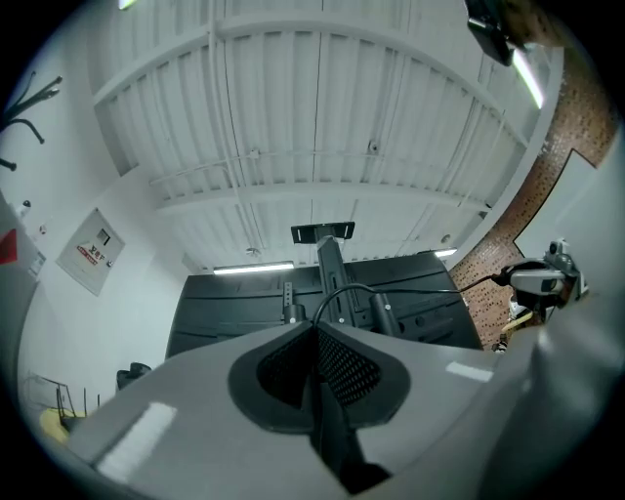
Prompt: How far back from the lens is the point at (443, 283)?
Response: 0.47 m

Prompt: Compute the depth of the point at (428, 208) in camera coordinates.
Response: 1.93 m

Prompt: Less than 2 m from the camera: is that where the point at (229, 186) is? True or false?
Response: true

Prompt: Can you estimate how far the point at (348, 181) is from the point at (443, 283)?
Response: 1.44 m

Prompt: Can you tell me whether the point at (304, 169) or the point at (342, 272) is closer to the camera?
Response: the point at (342, 272)

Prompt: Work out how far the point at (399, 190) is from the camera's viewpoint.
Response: 1.56 m

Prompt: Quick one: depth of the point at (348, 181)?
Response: 1.56 m

